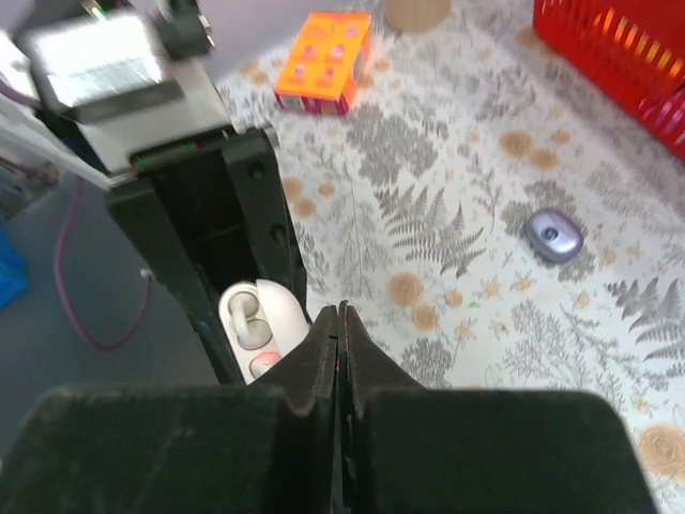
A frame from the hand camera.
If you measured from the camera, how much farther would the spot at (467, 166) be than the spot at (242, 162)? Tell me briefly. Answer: About 354 mm.
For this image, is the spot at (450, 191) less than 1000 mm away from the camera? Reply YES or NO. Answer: YES
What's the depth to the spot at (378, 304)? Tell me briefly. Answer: It's 495 mm away.
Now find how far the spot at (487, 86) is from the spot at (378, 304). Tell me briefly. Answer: Close to 340 mm.
